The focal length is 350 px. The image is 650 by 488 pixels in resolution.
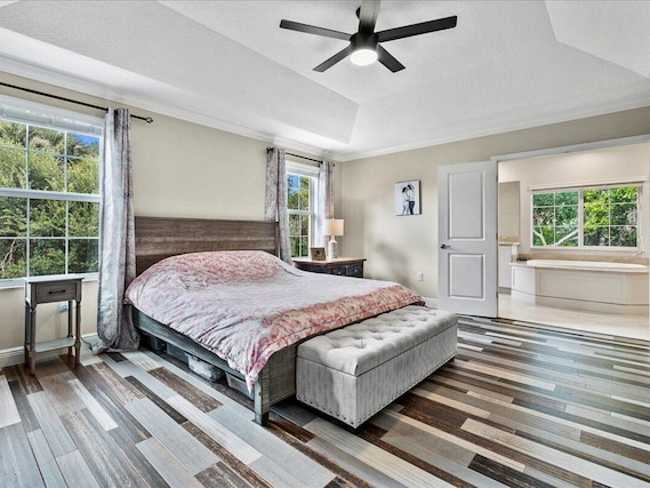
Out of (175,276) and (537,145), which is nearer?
(175,276)

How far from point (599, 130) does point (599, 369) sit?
2612mm

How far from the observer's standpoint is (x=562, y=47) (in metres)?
3.30

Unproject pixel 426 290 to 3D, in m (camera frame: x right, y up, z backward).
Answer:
(1.50, -0.70, -5.23)

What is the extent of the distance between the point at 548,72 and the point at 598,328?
288cm

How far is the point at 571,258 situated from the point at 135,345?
697 cm

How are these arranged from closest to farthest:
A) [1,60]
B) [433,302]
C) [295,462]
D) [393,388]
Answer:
[295,462] < [393,388] < [1,60] < [433,302]

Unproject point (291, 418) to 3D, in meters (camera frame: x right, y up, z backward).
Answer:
(-0.20, -1.04, -2.06)

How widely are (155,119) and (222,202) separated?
3.75 feet

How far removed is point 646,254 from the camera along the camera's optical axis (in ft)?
18.9

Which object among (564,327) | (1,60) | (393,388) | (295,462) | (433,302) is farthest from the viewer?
(433,302)

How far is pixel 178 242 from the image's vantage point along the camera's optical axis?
3.68 m

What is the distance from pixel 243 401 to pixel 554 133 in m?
4.42

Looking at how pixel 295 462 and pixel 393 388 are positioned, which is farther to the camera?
pixel 393 388

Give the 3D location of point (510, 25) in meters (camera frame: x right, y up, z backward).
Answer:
(1.55, 1.83, -2.99)

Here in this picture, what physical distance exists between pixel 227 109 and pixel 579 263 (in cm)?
583

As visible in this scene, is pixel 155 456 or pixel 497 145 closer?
pixel 155 456

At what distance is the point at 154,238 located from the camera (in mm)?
3491

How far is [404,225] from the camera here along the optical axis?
17.8 feet

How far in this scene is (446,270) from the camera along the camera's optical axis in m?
4.81

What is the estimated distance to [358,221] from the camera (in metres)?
5.99

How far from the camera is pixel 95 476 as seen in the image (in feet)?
4.98

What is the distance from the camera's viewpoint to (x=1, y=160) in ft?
9.03
